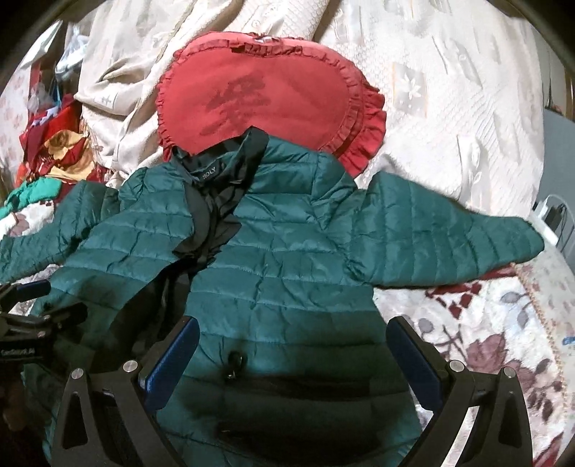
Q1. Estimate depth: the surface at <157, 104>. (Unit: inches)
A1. 11.6 inches

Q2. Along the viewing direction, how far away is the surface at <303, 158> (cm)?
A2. 31.6 centimeters

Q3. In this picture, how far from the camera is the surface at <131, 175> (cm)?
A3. 35.2 centimeters

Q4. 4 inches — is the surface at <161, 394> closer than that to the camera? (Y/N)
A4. Y

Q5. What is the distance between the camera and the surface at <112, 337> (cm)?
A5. 13.3 centimeters

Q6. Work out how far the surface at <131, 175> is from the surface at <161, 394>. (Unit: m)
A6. 0.458 meters

